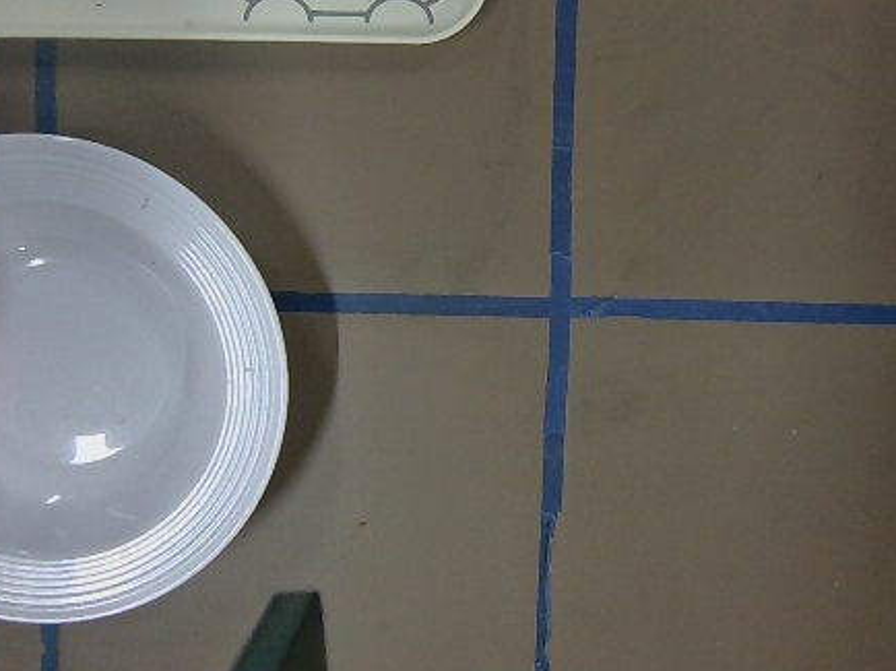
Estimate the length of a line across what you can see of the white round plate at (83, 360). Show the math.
Real size ≈ 22.2 cm
Edges: (80, 141), (80, 618)
Apparent size = 618 − 141 = 477 px
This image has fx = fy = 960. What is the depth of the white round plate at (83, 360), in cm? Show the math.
Depth = focal length × real size / apparent size = 960 × 22.2 / 477 = 44.7 cm
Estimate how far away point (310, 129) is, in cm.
45.7
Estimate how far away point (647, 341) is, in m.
0.472
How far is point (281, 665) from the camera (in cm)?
12.4
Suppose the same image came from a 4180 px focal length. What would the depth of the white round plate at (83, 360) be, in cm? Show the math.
Depth = focal length × real size / apparent size = 4180 × 22.2 / 477 = 194.5 cm
